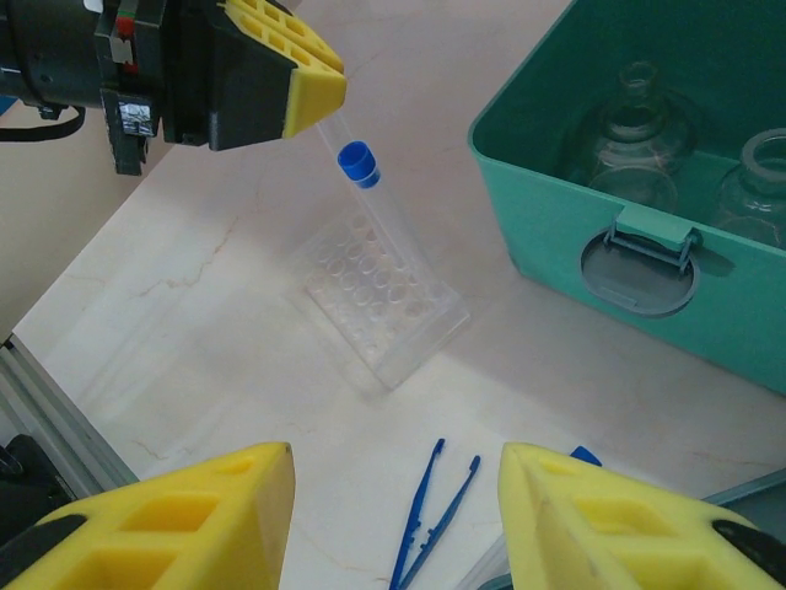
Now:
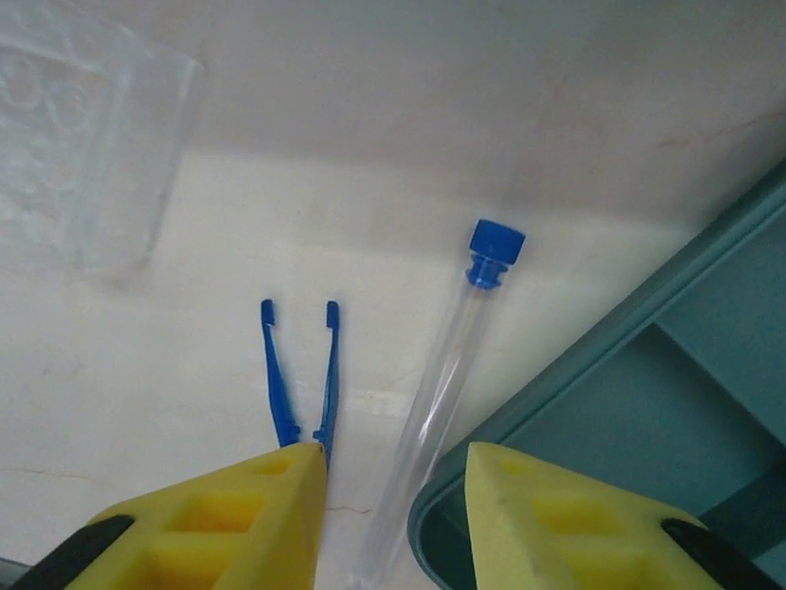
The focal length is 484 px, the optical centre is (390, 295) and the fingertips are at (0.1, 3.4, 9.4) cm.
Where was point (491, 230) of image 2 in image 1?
[584, 453]
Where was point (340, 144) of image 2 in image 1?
[518, 381]
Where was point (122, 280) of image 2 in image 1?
[370, 395]
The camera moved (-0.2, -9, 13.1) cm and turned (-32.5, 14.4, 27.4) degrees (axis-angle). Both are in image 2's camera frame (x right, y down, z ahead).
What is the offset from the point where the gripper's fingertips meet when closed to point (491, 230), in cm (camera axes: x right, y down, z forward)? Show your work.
Same point in image 1: (584, 453)
Lens distortion: small
With the camera's turn undone = (584, 453) rotated by (32.5, -14.4, -27.4) degrees = (440, 103)
Shift in y = 103 − 230 = -127 px
Pixels from centre = 103 − 295 = -192 px
Depth = (focal length × move down − pixels from centre × move ahead) ÷ shift = (484 × (-9) − (-192) × 13.1) ÷ (-127) = (-4356 − (-2515.2)) ÷ (-127) = -1840.8 ÷ (-127) = 14.5 cm
Right of the camera = (x − centre x) × depth ÷ focal length = (491 − 390) × 14.5 ÷ 484 = 3.0 cm
Down from the camera = (y − centre y) × depth ÷ focal length = (230 − 295) × 14.5 ÷ 484 = -1.9 cm
Offset = (right, down, depth) − fingertips = (3.0, -1.9, 14.5) − (0.1, 3.4, 9.4) = (2.9, -5.3, 5.1) cm
Between the fingers? no
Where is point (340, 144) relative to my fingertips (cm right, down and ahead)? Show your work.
Same point in image 1: (518, 381)
Lens distortion: small
With the camera's turn undone = (518, 381) rotated by (32.5, -14.4, -27.4) degrees = (358, 62)
Shift in y = 62 − 144 = -82 px
Pixels from centre = 62 − 295 = -233 px
Depth = (focal length × move down − pixels from centre × move ahead) ÷ shift = (484 × (-9) − (-233) × 13.1) ÷ (-82) = (-4356 − (-3052.3)) ÷ (-82) = -1303.7 ÷ (-82) = 15.9 cm
Right of the camera = (x − centre x) × depth ÷ focal length = (340 − 390) × 15.9 ÷ 484 = -1.6 cm
Down from the camera = (y − centre y) × depth ÷ focal length = (144 − 295) × 15.9 ÷ 484 = -5.0 cm
Offset = (right, down, depth) − fingertips = (-1.6, -5.0, 15.9) − (0.1, 3.4, 9.4) = (-1.7, -8.4, 6.5) cm
Between the fingers? no
